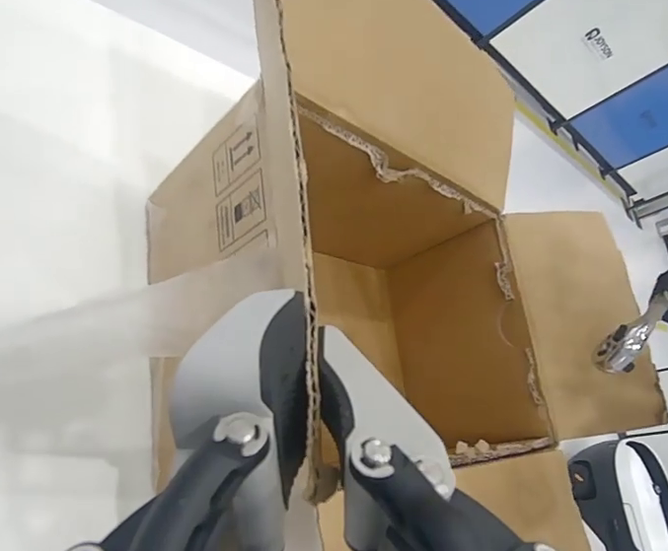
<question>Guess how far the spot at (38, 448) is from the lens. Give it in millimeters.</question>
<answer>265</answer>
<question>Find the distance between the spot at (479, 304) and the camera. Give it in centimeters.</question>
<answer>47.1</answer>
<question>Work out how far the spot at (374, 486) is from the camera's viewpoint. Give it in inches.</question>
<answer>3.3</answer>
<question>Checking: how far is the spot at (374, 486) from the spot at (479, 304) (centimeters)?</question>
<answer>41.1</answer>
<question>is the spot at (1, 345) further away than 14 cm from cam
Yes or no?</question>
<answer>yes</answer>
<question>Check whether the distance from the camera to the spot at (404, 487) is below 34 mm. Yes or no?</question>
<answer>no</answer>
